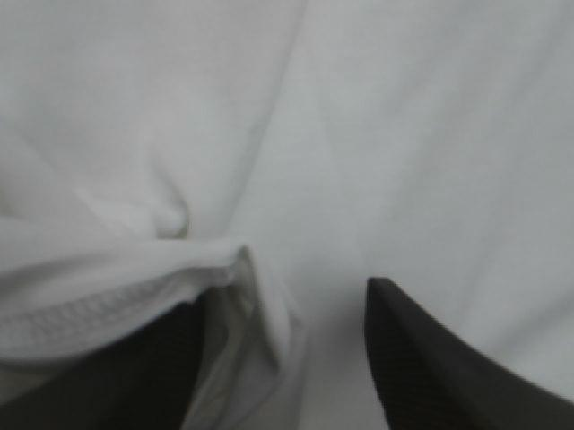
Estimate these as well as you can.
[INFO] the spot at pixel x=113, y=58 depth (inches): 4.2
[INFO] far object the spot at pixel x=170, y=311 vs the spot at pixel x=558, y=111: spot at pixel x=558, y=111
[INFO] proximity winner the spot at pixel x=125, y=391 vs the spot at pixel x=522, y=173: spot at pixel x=125, y=391
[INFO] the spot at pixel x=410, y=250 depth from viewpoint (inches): 5.1
